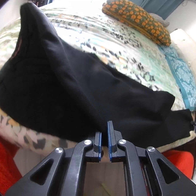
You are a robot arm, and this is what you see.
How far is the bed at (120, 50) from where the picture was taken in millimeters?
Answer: 412 mm
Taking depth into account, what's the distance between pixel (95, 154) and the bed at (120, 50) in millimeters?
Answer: 462 mm
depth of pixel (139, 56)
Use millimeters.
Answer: 486 mm
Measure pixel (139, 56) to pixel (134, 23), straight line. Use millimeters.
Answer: 652 mm
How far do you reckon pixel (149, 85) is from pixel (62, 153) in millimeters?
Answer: 421 mm
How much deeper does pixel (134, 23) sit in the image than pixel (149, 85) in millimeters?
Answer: 359 mm
